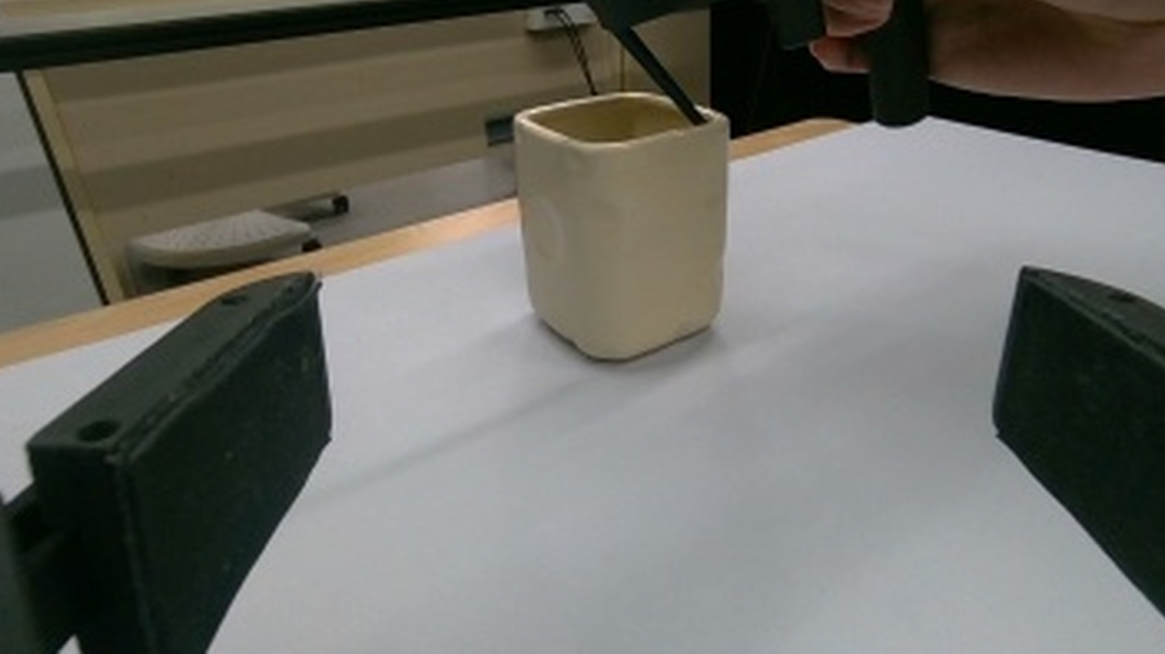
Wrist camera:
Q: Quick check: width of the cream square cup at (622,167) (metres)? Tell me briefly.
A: The real-world width of the cream square cup at (622,167) is close to 0.096 m.
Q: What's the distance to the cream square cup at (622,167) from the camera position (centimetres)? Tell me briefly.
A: Looking through the camera, the cream square cup at (622,167) is about 30.1 cm away.
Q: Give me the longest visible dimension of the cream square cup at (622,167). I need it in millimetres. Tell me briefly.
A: Judging from the image, the cream square cup at (622,167) is about 136 mm long.
